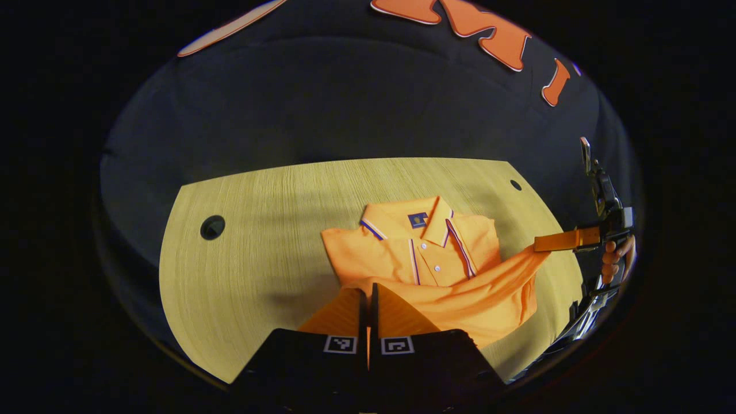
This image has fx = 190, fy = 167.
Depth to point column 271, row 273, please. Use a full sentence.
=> The z-distance from the camera to point column 271, row 273 is 242mm.
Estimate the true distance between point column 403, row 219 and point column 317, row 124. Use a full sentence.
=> The distance of point column 403, row 219 from point column 317, row 124 is about 262mm.
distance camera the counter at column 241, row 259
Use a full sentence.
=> As far as I can tell, the counter at column 241, row 259 is 249mm from the camera.
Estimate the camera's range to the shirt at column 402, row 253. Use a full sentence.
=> The shirt at column 402, row 253 has a depth from the camera of 286mm.
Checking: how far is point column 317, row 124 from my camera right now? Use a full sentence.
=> The distance from the camera to point column 317, row 124 is 303mm.
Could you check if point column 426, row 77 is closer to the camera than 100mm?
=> No
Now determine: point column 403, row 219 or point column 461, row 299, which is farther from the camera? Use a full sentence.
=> As for point column 403, row 219 and point column 461, row 299, the farther away is point column 403, row 219.
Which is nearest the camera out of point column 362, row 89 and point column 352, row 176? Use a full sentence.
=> Checking point column 362, row 89 against point column 352, row 176, the one with less depth is point column 362, row 89.
